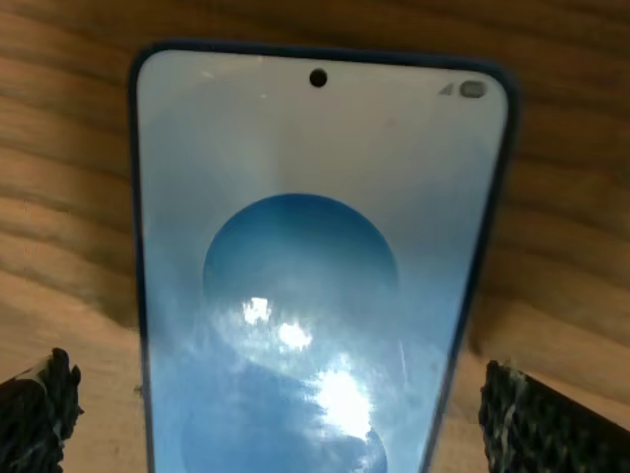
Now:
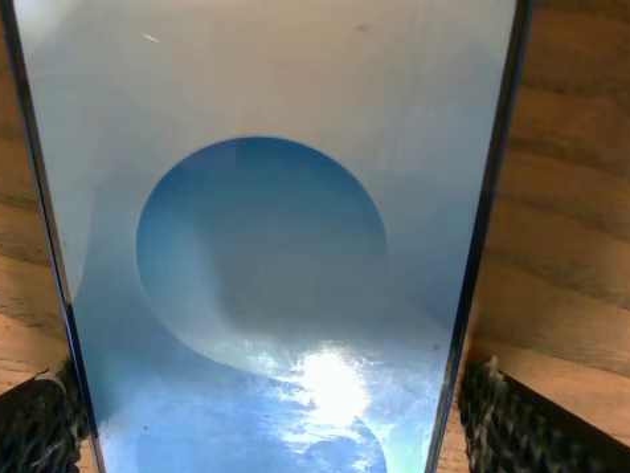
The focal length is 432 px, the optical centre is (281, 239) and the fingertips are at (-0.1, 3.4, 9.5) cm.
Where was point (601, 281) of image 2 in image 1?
[596, 318]
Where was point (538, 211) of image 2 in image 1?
[542, 258]
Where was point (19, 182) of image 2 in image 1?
[113, 207]
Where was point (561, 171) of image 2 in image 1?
[564, 227]
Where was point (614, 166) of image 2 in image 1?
[607, 226]
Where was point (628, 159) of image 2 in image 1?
[618, 221]
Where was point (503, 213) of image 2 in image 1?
[512, 257]
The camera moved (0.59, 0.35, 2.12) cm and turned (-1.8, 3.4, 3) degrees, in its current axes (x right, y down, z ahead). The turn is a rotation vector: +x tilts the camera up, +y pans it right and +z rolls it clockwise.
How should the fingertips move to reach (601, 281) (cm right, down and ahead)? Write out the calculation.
Match in image 1: (596, 318)
Lens distortion: small
With the camera's turn undone = (596, 318) rotated by (1.8, -3.4, -3) degrees = (560, 286)
Parallax in x = 560 - 601 = -41 px
Pixels from centre = 560 - 281 = 279 px
Depth = (focal length · move right - pixels from centre · move ahead) / parallax = (432 · 0.59 - 279 · 2.12) / (-41) = (254.88 - 591.48) / (-41) = -336.6 / (-41) = 8.2 cm
Right of the camera = (x - centre x) · depth / focal length = (601 - 281) · 8.2 / 432 = 6.1 cm
Down from the camera = (y - centre y) · depth / focal length = (281 - 239) · 8.2 / 432 = 0.8 cm
From the fingertips = (right, down, depth) - fingertips = (6.1, 0.8, 8.2) - (-0.1, 3.4, 9.5) = (6.2, -2.6, -1.3) cm
Would the fingertips close on that exact spot? no
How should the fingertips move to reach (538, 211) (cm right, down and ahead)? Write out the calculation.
Match in image 1: (542, 258)
Lens distortion: small
With the camera's turn undone = (542, 258) rotated by (1.8, -3.4, -3) degrees = (508, 231)
Parallax in x = 508 - 538 = -30 px
Pixels from centre = 508 - 281 = 227 px
Depth = (focal length · move right - pixels from centre · move ahead) / parallax = (432 · 0.59 - 227 · 2.12) / (-30) = (254.88 - 481.24) / (-30) = -226.36 / (-30) = 7.5 cm
Right of the camera = (x - centre x) · depth / focal length = (538 - 281) · 7.5 / 432 = 4.5 cm
Down from the camera = (y - centre y) · depth / focal length = (211 - 239) · 7.5 / 432 = -0.5 cm
From the fingertips = (right, down, depth) - fingertips = (4.5, -0.5, 7.5) - (-0.1, 3.4, 9.5) = (4.6, -3.9, -2.0) cm
Would the fingertips close on that exact spot? no
